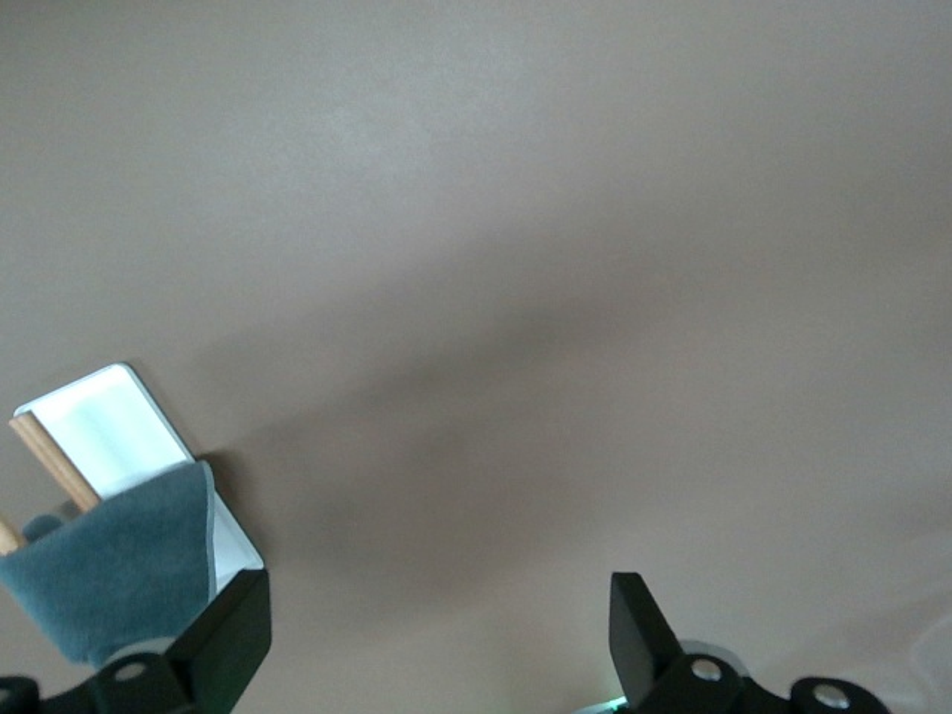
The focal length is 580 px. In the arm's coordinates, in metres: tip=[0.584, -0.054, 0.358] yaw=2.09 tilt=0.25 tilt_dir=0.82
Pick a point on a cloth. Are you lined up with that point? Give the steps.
Cloth: at (107, 580)
Where the gripper would land: (436, 305)
Gap right in the image ≈ -0.245 m
Gap up in the image ≈ -0.165 m
Image right, in the arm's axes = (cos(yaw), sin(yaw)) = (cos(2.09), sin(2.09)) = (-0.496, 0.868)
Image up, in the arm's axes = (-sin(yaw), cos(yaw)) = (-0.868, -0.496)
Move = gap right × image right + gap up × image up = -0.245 × (-0.496, 0.868) + (-0.165) × (-0.868, -0.496) = (0.265, -0.131) m
Target = tip + move = (0.584, -0.054) + (0.265, -0.131) = (0.849, -0.185) m
Length of the move = √(0.265² + (-0.131)²) = 0.296 m
Lined up (within 0.02 m)? 0.296 ≥ 0.02, so no
